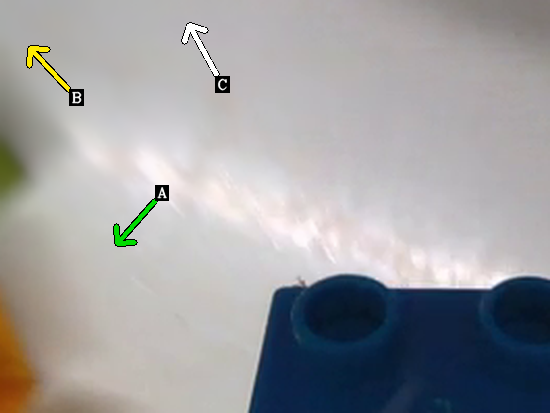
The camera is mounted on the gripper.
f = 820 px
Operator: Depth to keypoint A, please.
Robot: about 17.0 centimeters
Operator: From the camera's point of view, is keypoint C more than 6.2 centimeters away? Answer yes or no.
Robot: yes
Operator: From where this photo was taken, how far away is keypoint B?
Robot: about 15.4 centimeters
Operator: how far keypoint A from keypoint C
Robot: about 4.9 centimeters
